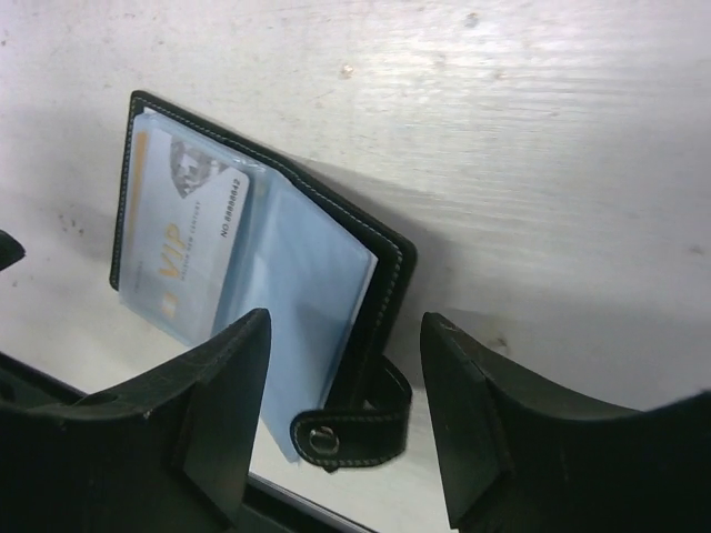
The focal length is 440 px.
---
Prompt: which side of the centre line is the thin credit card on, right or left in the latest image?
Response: Left.

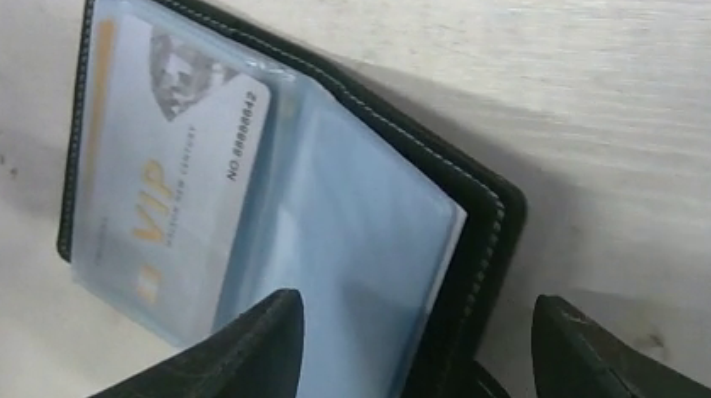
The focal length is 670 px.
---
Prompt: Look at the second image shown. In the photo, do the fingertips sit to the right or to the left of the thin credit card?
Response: Right.

